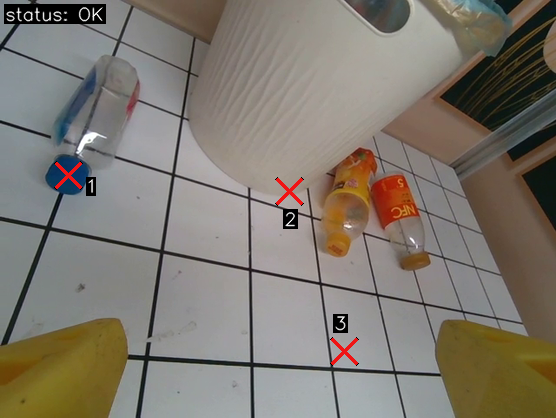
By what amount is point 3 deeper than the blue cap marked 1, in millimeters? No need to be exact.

106 mm

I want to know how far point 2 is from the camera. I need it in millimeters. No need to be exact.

472 mm

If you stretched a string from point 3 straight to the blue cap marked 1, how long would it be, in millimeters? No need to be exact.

339 mm

